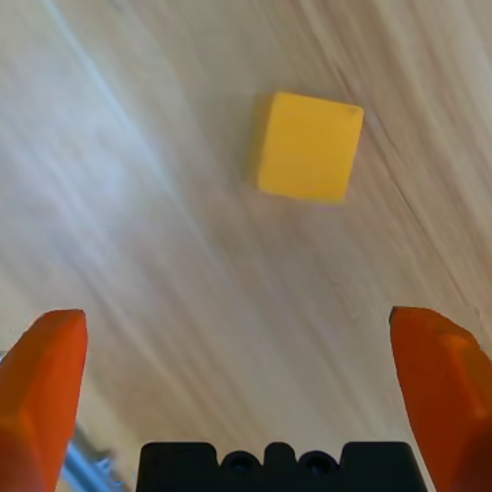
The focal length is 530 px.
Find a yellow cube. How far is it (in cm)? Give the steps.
Location: (307, 146)
Opposite edges: (294, 199), (312, 97)
Apparent size = √((312 - 294)² + (199 - 97)²) = 104 px
Actual size ≈ 4.2 cm
Depth = focal length × actual size / apparent size = 530 × 4.2 / 104 = 21.4 cm
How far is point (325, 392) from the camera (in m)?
0.300
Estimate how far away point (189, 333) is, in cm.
28.4
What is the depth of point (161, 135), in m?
0.255
